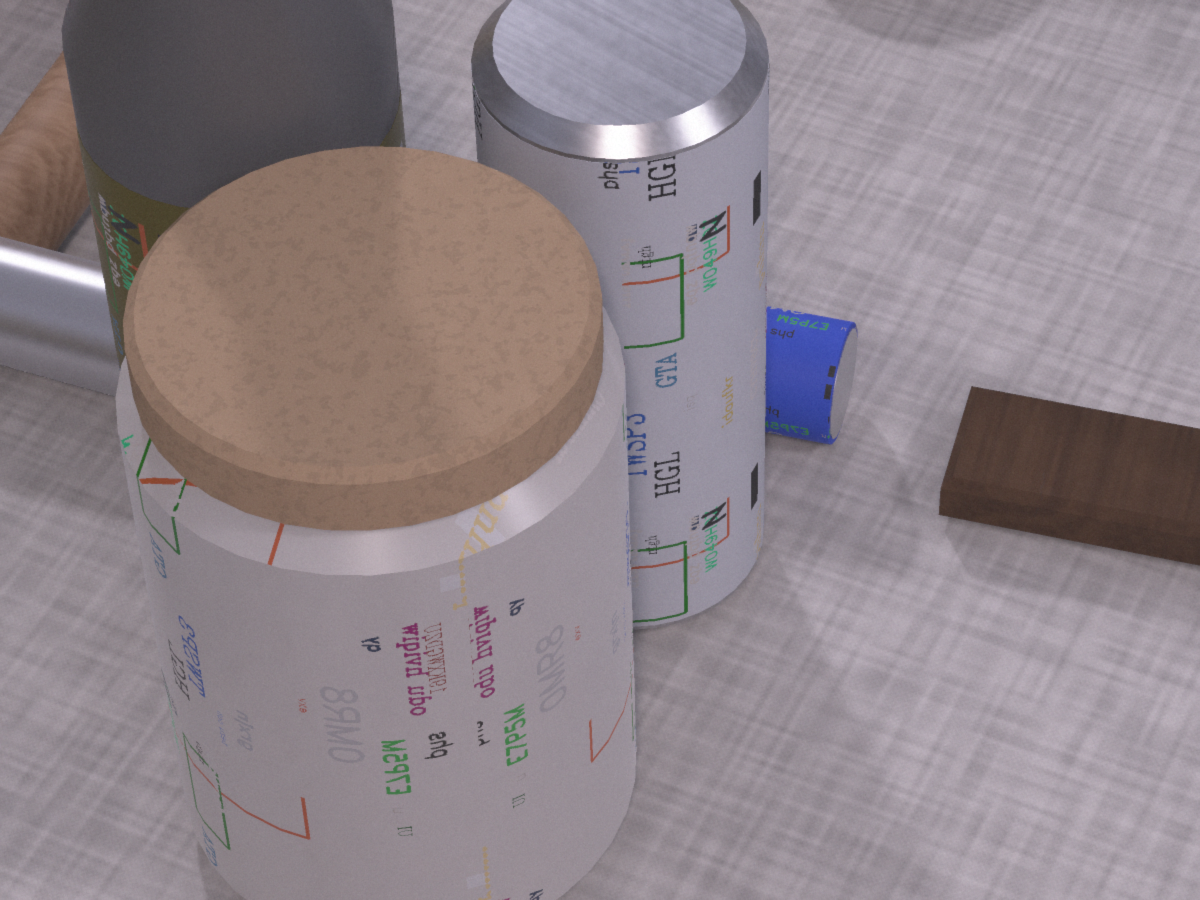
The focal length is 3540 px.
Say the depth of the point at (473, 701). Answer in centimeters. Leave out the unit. 60.3
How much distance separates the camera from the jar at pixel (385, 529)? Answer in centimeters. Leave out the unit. 57.4
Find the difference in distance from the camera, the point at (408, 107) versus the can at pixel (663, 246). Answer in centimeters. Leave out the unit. 19.0
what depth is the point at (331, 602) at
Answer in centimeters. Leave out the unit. 58.0
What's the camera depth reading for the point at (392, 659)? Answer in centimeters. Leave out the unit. 59.0
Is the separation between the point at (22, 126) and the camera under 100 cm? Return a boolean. True
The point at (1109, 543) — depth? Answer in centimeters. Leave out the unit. 71.7
